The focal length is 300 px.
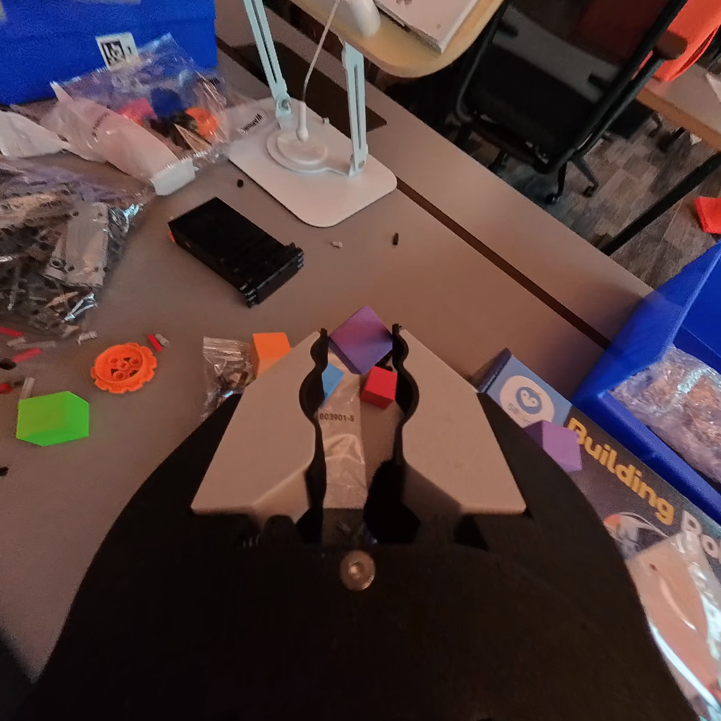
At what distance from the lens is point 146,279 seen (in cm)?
27.1

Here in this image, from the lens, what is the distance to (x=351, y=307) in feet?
1.01

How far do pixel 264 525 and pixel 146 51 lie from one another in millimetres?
550

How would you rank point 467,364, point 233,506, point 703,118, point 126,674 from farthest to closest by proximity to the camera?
point 703,118 > point 467,364 > point 233,506 > point 126,674

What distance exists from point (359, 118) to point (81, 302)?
312 mm

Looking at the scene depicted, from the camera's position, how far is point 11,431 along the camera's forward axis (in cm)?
20.0

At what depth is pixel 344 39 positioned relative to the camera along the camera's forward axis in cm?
23.1

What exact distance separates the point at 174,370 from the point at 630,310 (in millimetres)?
540

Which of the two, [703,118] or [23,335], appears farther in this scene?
[703,118]

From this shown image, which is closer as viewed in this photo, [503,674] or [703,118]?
[503,674]

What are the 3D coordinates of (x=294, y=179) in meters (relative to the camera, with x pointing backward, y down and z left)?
(-0.367, -0.220, 0.079)

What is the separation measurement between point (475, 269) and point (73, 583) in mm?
439

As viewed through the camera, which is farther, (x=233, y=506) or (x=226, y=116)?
(x=226, y=116)

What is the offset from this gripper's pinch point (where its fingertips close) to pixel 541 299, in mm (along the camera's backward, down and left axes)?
(-223, -61, -225)

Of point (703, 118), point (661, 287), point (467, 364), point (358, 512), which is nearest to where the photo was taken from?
point (358, 512)

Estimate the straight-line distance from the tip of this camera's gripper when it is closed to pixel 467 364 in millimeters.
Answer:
190

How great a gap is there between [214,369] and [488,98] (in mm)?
1420

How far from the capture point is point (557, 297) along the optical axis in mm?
383

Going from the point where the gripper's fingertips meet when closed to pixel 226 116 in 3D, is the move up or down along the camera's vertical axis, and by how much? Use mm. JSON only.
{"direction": "up", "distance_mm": 270}

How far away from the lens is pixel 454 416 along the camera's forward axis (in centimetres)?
8.5

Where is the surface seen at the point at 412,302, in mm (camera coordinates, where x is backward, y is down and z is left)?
(-328, -63, -56)

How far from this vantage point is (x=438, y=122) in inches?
71.23

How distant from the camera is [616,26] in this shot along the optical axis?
0.83 m

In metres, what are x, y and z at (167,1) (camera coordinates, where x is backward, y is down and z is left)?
(-0.351, -0.416, 0.224)

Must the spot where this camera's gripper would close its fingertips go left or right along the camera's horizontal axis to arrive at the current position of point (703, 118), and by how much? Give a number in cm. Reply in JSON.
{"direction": "right", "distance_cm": 112.2}

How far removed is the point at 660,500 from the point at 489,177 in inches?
18.30

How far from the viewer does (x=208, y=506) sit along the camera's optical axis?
0.205 feet
